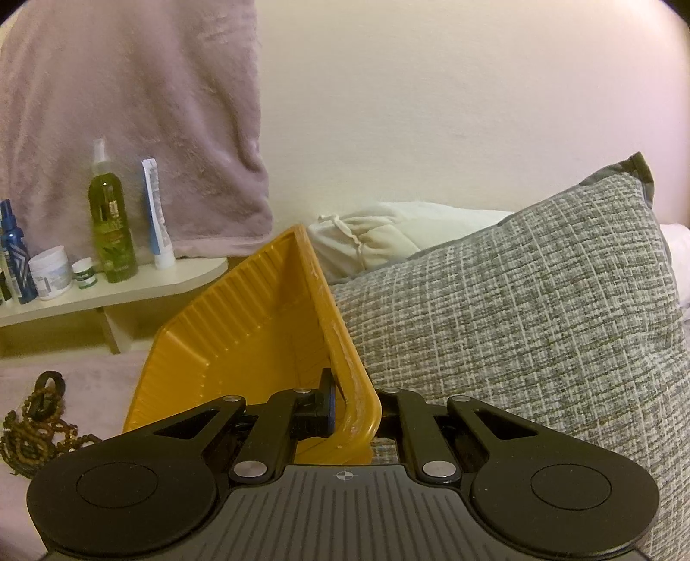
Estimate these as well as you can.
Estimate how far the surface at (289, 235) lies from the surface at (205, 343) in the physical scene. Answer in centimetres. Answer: 14.9 centimetres
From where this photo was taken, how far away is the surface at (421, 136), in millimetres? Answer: 454 millimetres
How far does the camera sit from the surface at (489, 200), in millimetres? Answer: 540 millimetres
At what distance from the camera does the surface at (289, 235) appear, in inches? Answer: 12.5 inches
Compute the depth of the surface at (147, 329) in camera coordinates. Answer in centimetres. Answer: 41.2 centimetres
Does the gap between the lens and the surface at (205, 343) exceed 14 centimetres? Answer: yes
